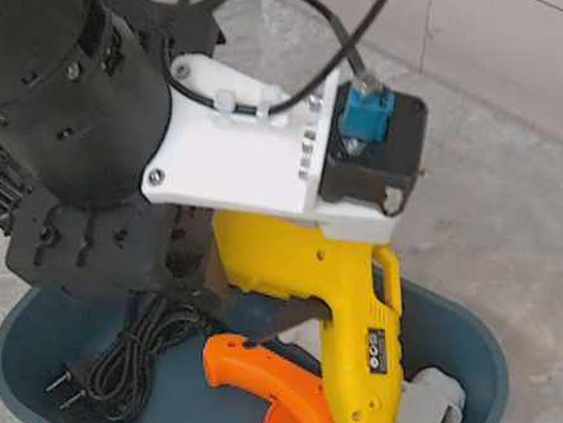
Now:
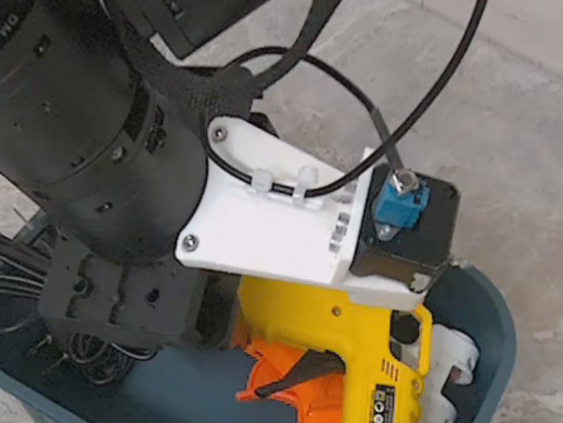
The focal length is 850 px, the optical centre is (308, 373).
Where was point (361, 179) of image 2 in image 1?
moved
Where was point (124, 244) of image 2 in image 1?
moved
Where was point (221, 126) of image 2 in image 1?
moved
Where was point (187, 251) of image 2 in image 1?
moved
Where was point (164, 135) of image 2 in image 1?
moved
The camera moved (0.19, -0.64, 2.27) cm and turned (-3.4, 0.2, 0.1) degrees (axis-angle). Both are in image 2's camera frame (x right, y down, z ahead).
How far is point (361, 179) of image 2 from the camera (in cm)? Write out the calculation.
In image 1: it moved, so can't triangulate
Depth by eye ≈ 30.8 cm
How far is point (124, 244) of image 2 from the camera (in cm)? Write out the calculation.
In image 1: it moved, so can't triangulate
Depth by eye ≈ 30.6 cm
